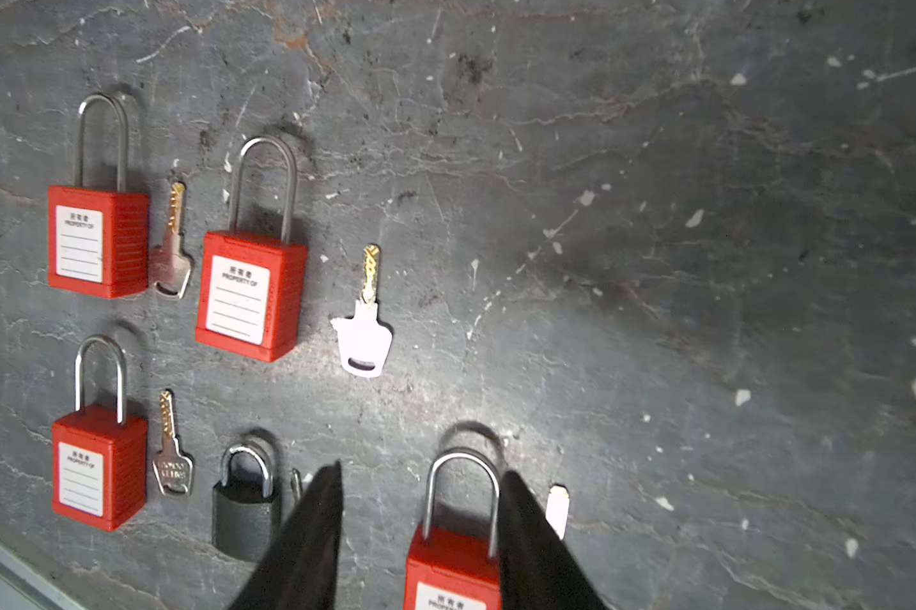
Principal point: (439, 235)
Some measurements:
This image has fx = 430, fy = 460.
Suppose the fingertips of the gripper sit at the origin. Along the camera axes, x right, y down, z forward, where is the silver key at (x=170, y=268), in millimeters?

(-118, -39, 113)

